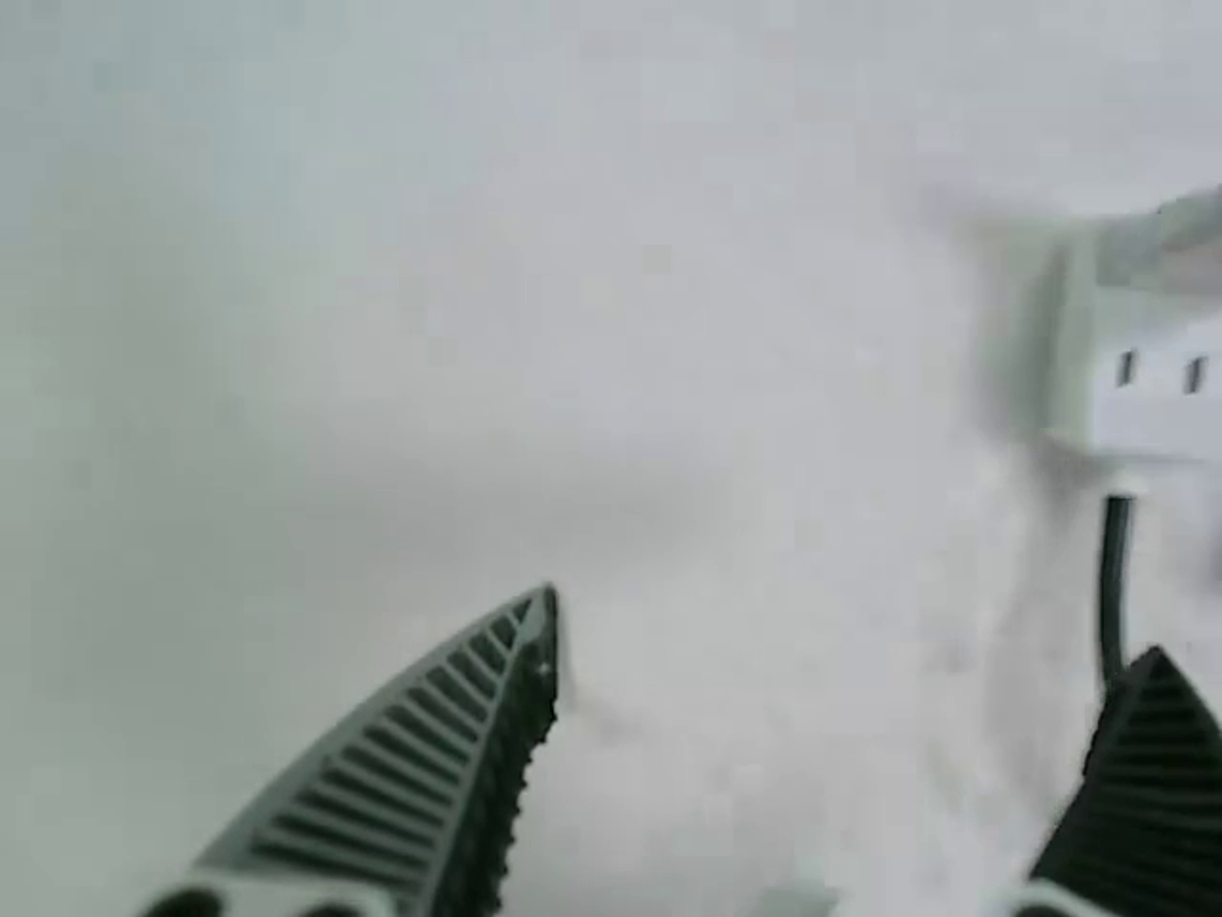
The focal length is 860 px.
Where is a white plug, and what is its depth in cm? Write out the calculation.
Location: (1135, 392)
Edge pixels: (1135, 216), (1135, 459)
Apparent span = 459 - 216 = 243 px
Real span ≈ 4.8 cm
Depth = focal length * real span / apparent span = 860 * 4.8 / 243 = 17.0 cm
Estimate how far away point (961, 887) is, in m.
0.202
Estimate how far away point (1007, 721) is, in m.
0.193
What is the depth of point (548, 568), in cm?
20.4
